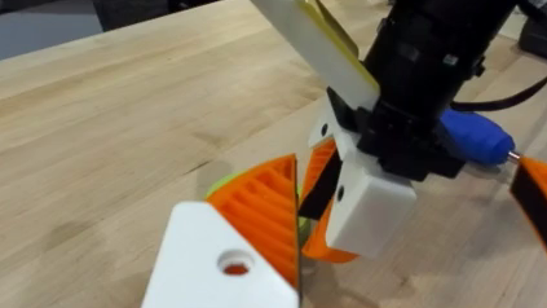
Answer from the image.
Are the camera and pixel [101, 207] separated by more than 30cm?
yes
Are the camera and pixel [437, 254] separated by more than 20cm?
yes
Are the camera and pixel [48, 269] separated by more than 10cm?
yes
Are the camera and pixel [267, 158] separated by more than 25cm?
yes
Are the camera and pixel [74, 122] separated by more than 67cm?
no
